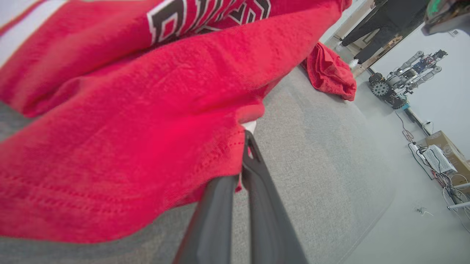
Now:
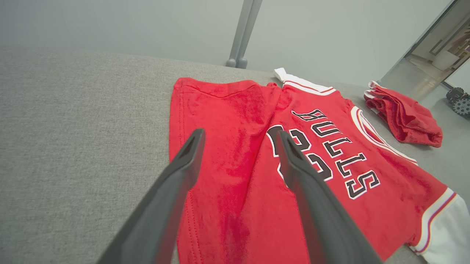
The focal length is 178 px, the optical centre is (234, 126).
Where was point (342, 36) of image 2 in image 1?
out of view
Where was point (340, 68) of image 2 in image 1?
hidden
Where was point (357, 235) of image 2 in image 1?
on the gripper
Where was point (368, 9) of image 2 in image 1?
out of view
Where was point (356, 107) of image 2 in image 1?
hidden
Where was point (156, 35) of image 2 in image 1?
out of view
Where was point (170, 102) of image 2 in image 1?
out of view
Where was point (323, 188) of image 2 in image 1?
on the gripper
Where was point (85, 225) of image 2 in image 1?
out of view
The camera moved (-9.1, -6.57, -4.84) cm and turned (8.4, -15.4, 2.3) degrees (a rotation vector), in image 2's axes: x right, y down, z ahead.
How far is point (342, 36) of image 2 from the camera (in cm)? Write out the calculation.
In image 1: out of view, so can't triangulate
Depth by eye ≈ 74.7 cm
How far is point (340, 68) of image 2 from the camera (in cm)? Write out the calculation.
In image 1: hidden, so can't triangulate
Depth by eye ≈ 88.6 cm
